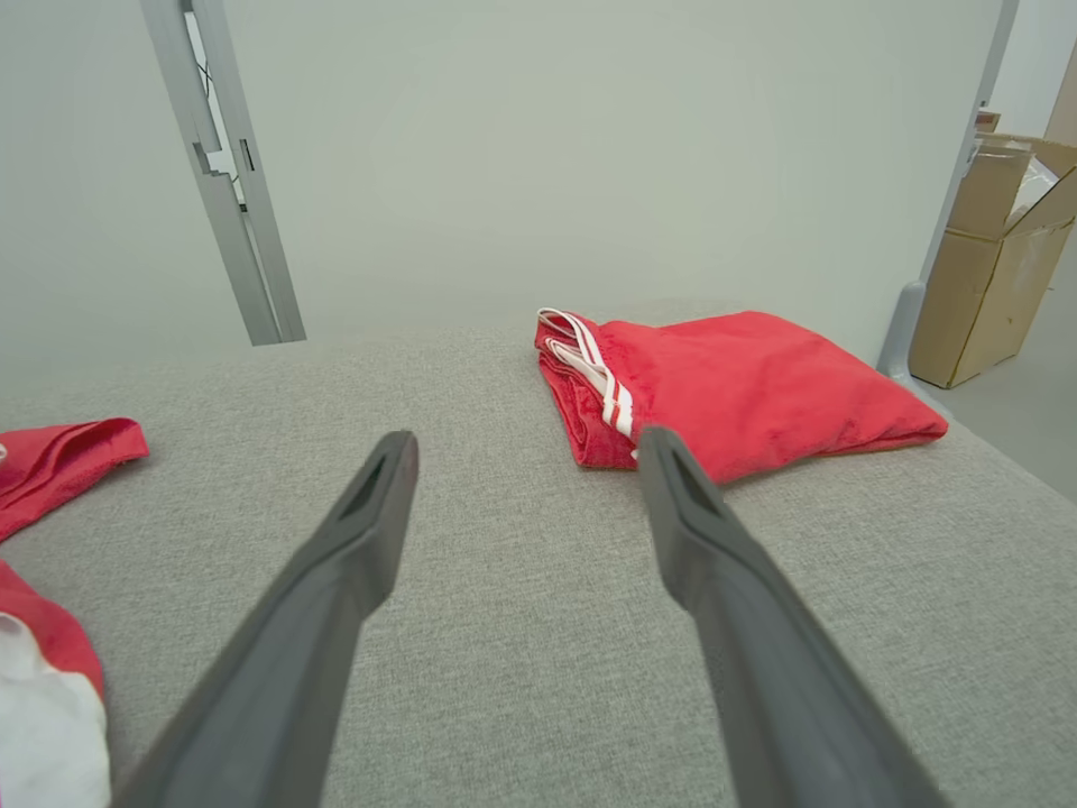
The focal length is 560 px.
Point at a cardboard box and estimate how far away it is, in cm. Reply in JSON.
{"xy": [999, 254], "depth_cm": 87.4}
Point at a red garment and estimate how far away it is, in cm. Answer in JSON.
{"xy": [770, 400], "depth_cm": 30.7}
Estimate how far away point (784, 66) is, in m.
0.679
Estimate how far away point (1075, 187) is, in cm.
87.5
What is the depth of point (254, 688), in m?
0.062
